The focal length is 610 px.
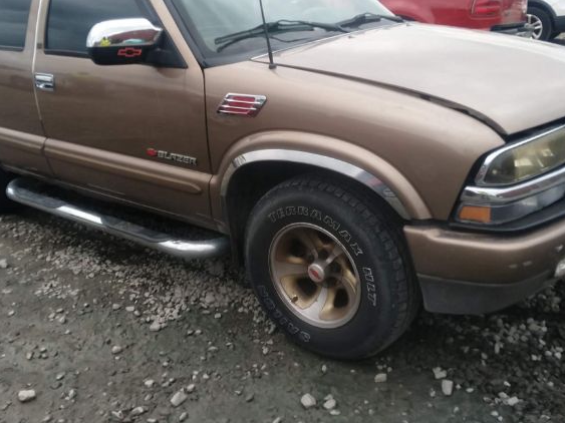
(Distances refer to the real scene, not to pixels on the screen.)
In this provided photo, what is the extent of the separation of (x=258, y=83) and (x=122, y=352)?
143cm

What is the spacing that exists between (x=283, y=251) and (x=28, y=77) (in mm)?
1980

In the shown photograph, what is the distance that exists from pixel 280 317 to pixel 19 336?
4.46 feet

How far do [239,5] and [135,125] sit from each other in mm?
806

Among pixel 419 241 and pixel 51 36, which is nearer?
pixel 419 241

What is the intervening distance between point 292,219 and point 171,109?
83cm

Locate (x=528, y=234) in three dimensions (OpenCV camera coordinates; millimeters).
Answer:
(884, 80, 2216)

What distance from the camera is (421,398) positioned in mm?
2531

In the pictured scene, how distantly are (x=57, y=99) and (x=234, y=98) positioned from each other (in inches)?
52.9

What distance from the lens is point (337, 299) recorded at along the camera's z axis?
2.74 meters

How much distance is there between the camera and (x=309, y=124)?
2.44 metres

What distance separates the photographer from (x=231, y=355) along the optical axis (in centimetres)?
287

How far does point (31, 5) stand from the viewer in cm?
359

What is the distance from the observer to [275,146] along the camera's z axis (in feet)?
8.33

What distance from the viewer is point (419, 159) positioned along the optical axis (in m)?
2.20

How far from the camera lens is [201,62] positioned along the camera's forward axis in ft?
9.12

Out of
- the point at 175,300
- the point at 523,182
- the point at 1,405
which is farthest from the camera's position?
the point at 175,300

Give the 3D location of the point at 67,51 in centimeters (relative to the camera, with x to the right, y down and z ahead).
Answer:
(-120, -90, 336)

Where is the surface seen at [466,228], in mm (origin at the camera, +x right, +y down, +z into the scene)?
(664, 58, 2225)

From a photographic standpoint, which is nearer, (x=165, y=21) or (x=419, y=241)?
(x=419, y=241)

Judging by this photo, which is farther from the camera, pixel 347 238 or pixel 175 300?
pixel 175 300

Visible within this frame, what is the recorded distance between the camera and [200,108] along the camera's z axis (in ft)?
9.11

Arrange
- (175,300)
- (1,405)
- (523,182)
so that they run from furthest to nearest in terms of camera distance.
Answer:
(175,300) > (1,405) > (523,182)
